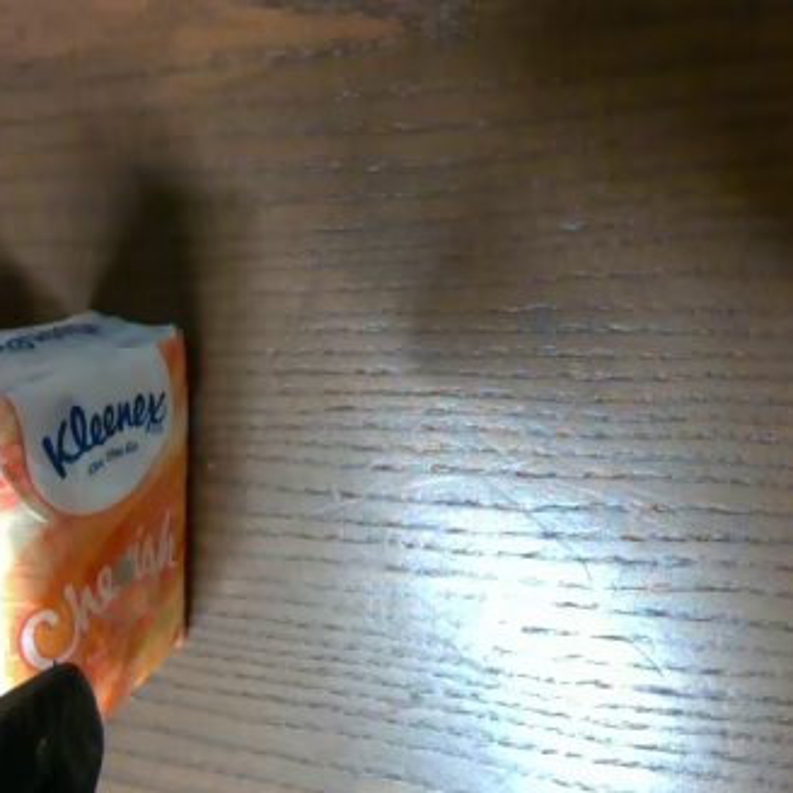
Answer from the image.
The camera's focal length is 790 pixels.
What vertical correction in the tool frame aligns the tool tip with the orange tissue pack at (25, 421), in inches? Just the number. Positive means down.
-0.9
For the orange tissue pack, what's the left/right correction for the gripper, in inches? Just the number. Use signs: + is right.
-2.6
